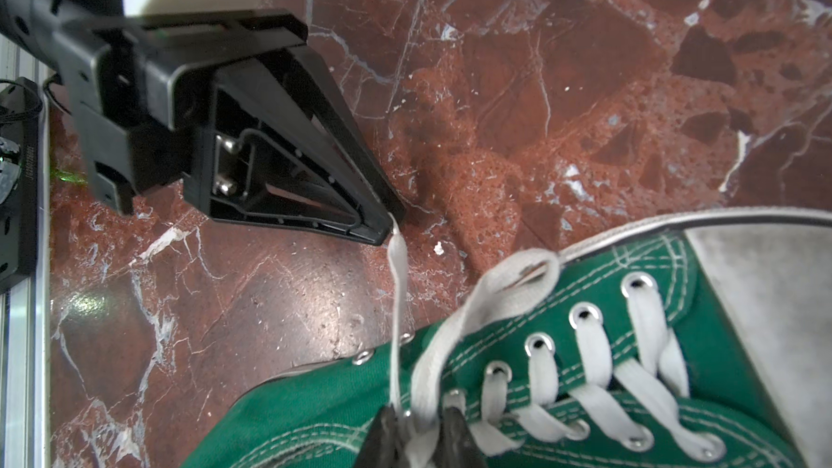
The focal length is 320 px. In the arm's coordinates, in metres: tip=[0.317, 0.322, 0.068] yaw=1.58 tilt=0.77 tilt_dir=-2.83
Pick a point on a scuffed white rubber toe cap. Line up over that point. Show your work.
Scuffed white rubber toe cap: pixel (785, 307)
Going straight down, the gripper lands at: (411, 421)
Gap right in the picture ≈ 0.105 m
Gap up in the picture ≈ 0.030 m
Picture right, in the arm's axes = (cos(yaw), sin(yaw)) = (cos(1.58), sin(1.58)) = (-0.009, 1.000)
Picture up, in the arm's axes = (-sin(yaw), cos(yaw)) = (-1.000, -0.009)
Move = gap right · picture right + gap up · picture up = 0.105 · (-0.009, 1.000) + 0.030 · (-1.000, -0.009) = (-0.031, 0.105) m
Goal = tip + move = (0.317, 0.322) + (-0.031, 0.105) = (0.286, 0.427) m
Length of the move = √((-0.031)² + 0.105²) = 0.109 m
Already lined up (within 0.02 m)? 0.109 ≥ 0.02, so no
